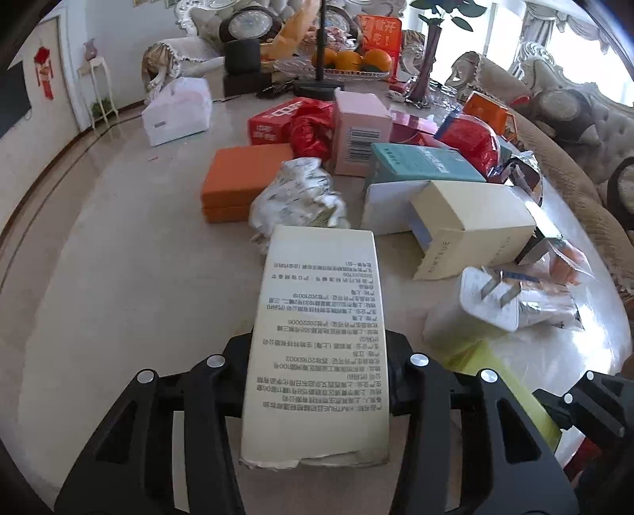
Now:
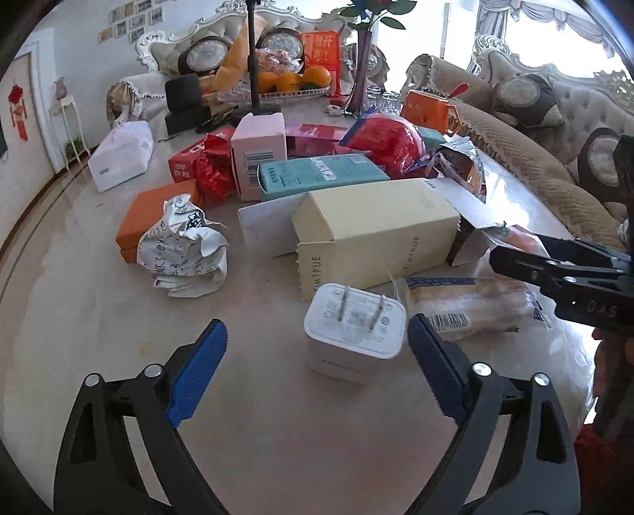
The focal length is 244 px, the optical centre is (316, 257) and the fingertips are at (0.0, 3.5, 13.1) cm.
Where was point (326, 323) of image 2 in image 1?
[474, 300]
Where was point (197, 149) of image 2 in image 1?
[281, 113]
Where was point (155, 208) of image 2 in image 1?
[248, 168]
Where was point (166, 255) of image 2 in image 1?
[289, 220]
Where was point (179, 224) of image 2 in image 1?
[314, 189]
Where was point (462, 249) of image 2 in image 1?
[529, 252]
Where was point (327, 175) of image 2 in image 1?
[440, 167]
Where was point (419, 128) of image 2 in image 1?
[495, 135]
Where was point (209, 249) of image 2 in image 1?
[335, 219]
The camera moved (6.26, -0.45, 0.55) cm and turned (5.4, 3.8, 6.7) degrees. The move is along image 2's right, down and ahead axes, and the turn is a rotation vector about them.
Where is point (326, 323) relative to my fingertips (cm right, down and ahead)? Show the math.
Same point in image 1: (474, 300)
Lens distortion: too large to triangulate
Estimated depth ≈ 8.7 cm
Right of the camera = (x − centre x) × depth ÷ focal length = (326 − 316) × 8.7 ÷ 244 = 0.4 cm
Down from the camera = (y − centre y) × depth ÷ focal length = (323 − 257) × 8.7 ÷ 244 = 2.4 cm
From the fingertips = (right, down, depth) − fingertips = (0.4, 2.4, 8.7) − (0.0, 3.5, 13.1) = (0.4, -1.1, -4.4) cm
Between the fingers? no
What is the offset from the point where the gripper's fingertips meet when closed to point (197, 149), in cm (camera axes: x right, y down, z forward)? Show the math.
Same point in image 1: (281, 113)
Lens distortion: too large to triangulate
Estimated depth ≈ 22.8 cm
Right of the camera ≈ -13.2 cm
Down from the camera ≈ -12.0 cm
From the fingertips = (right, down, depth) − fingertips = (-13.2, -12.0, 22.8) − (0.0, 3.5, 13.1) = (-13.2, -15.5, 9.7) cm
Between the fingers? no
